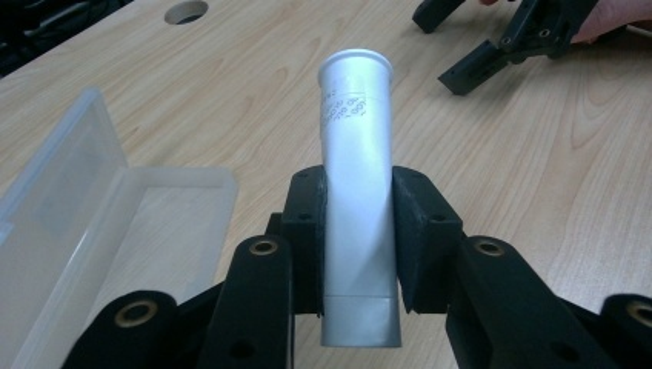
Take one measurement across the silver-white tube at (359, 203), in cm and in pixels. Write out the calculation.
True size ≈ 9.5 cm
Opposite edges: (357, 49), (361, 346)
Size in the image = √((361 − 357)² + (346 − 49)²) = 297 px
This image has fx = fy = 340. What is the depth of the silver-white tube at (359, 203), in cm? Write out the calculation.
Depth = focal length × true size ÷ size in the image = 340 × 9.5 ÷ 297 = 10.9 cm
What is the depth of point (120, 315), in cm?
5.8
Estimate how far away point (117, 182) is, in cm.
21.0
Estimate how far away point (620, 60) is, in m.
0.25
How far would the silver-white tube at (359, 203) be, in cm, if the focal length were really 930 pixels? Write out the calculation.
Depth = focal length × true size ÷ size in the image = 930 × 9.5 ÷ 297 = 29.7 cm
